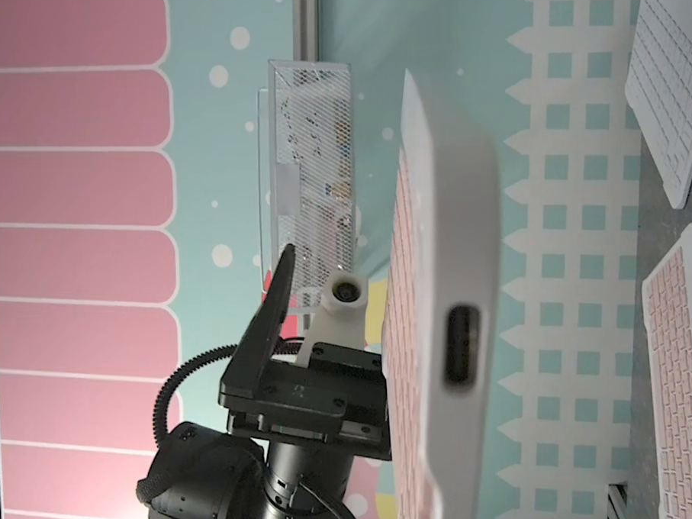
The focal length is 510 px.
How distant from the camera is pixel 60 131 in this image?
82.8 centimetres

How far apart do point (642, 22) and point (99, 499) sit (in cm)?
96.4

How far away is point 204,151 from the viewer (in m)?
0.766

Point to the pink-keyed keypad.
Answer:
(456,225)

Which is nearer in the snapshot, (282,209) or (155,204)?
(282,209)

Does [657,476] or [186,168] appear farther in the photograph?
[186,168]

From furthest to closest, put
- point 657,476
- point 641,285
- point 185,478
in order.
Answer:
point 641,285
point 657,476
point 185,478

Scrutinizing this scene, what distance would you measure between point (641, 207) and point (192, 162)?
592mm

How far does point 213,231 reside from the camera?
770 mm

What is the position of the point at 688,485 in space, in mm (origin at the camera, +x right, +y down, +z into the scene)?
(271, 167, 358)

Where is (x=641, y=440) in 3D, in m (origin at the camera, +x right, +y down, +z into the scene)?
(0.319, 0.181, 0.498)

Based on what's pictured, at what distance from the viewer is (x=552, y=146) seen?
625 millimetres

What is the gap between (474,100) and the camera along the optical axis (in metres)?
0.652

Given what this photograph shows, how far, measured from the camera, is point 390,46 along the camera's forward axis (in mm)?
681

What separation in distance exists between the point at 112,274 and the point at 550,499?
690 millimetres

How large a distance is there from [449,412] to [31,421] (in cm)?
97.6

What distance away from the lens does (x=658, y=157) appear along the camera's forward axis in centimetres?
44.9

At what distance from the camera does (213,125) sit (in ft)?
2.490
